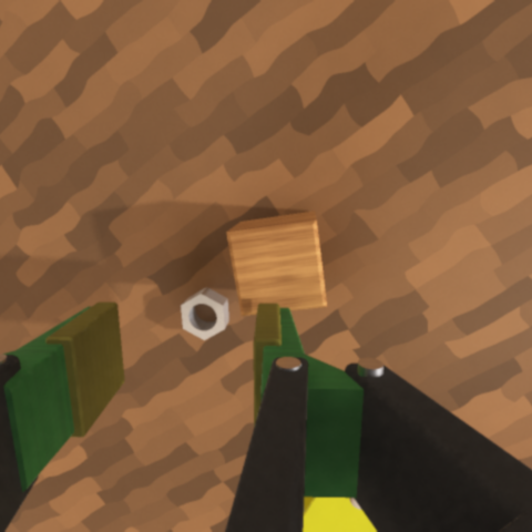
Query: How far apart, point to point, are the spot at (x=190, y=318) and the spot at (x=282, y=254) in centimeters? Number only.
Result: 5.1
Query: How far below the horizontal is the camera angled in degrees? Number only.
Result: 75
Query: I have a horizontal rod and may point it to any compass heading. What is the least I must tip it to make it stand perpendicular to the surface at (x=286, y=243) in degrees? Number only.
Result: 90
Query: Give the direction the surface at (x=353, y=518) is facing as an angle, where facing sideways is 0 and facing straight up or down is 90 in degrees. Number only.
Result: 90
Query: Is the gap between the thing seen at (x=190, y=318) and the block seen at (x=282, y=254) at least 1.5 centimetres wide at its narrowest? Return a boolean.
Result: false
